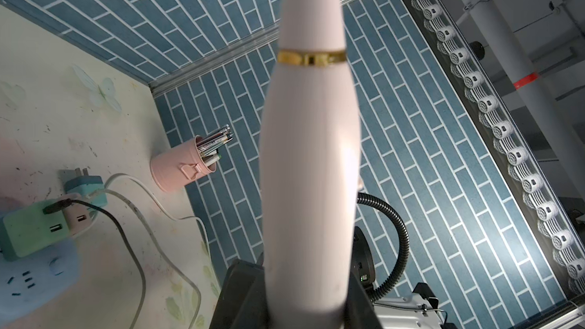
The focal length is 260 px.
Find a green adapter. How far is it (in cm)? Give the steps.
Position in the image: (28, 230)
Edges: (22, 208), (39, 249)
Apparent size = sqrt((39 - 22)^2 + (249 - 208)^2) = 44 px
Physical size ≈ 4.0 cm
Depth = focal length * physical size / apparent size = 260 * 4.0 / 44 = 23.6 cm
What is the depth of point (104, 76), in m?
0.565
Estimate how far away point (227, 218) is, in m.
0.747
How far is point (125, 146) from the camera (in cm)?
54.0
